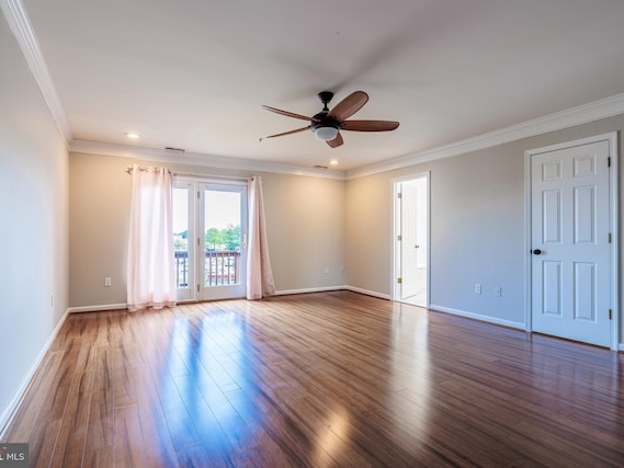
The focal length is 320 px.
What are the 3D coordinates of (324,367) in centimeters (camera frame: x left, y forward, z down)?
(-10, 278, 117)

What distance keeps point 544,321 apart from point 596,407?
6.11ft

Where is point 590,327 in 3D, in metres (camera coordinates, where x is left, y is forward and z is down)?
(-2.99, 3.49, 1.00)

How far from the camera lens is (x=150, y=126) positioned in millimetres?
3970

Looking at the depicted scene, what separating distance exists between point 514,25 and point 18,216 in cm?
361

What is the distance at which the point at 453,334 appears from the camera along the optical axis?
379 cm

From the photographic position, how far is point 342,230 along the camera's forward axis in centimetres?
691

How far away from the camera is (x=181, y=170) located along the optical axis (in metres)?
5.28

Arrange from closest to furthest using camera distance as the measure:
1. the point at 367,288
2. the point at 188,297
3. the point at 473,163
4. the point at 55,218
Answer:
the point at 55,218 → the point at 473,163 → the point at 188,297 → the point at 367,288

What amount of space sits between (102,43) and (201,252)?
3.62 m

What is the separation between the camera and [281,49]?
2.36 meters

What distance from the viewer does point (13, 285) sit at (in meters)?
2.08

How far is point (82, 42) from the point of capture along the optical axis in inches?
88.5

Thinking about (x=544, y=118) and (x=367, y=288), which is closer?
(x=544, y=118)

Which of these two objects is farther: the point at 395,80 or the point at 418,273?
the point at 418,273

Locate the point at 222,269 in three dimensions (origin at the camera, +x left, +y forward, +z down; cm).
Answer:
(163, 569, 64)

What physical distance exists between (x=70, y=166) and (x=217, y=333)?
3303mm

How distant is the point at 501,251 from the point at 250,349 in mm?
3414

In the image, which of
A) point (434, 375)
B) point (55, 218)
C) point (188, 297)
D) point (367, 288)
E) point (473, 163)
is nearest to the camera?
point (434, 375)

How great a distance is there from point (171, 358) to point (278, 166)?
4.05 m

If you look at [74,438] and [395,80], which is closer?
[74,438]

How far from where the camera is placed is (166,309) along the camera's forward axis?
490cm

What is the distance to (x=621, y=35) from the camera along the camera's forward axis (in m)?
2.23
